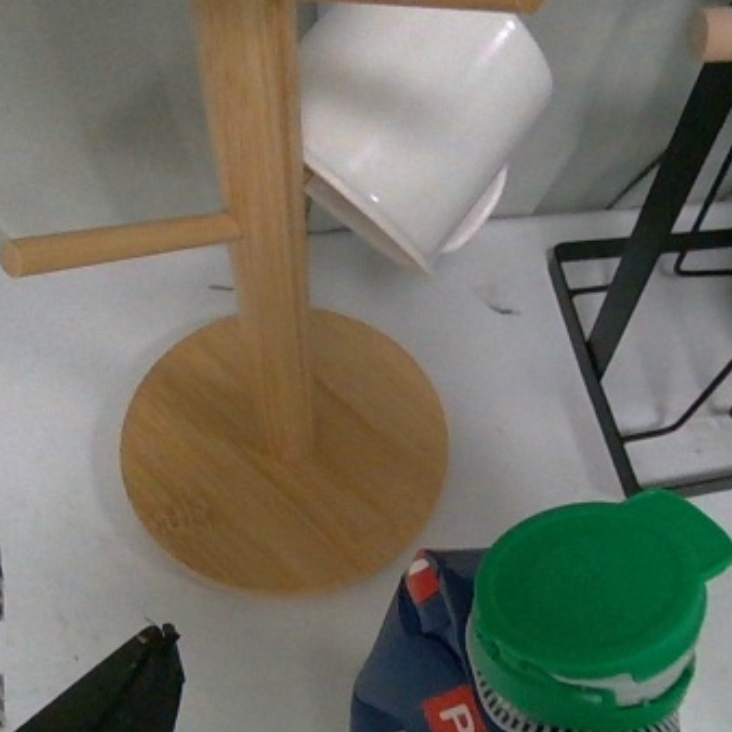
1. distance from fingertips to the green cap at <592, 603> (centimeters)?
1.5cm
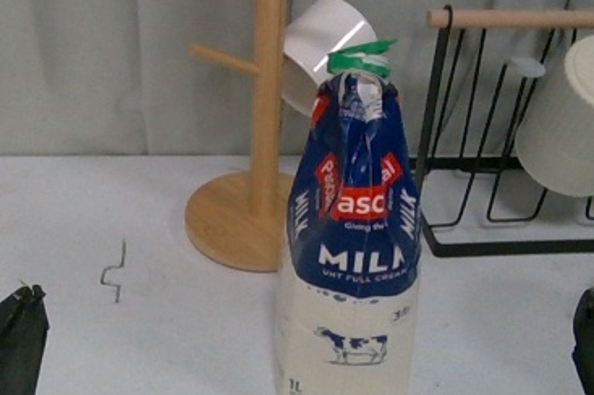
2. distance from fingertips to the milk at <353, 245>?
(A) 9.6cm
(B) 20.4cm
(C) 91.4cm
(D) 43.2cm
B
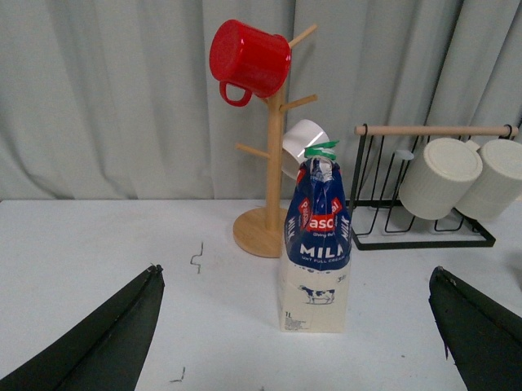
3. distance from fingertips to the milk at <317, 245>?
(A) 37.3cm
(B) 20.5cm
B
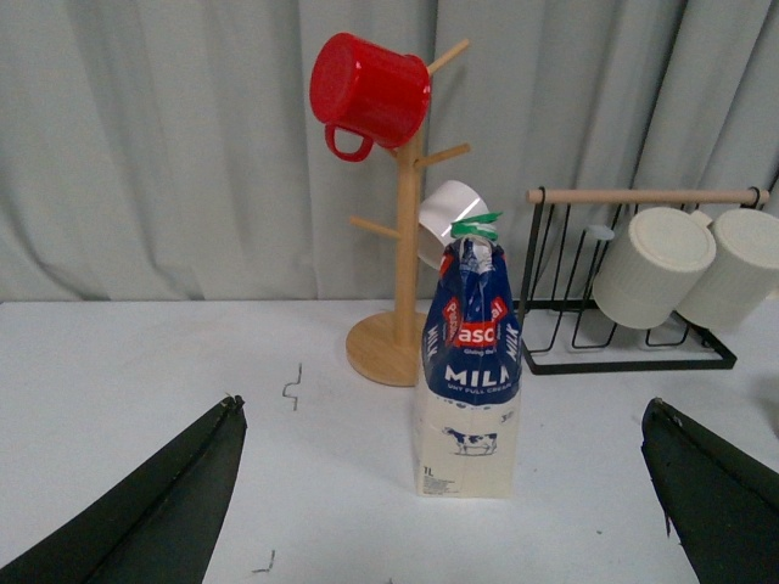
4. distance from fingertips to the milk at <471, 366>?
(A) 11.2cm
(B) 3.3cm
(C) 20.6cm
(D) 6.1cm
C
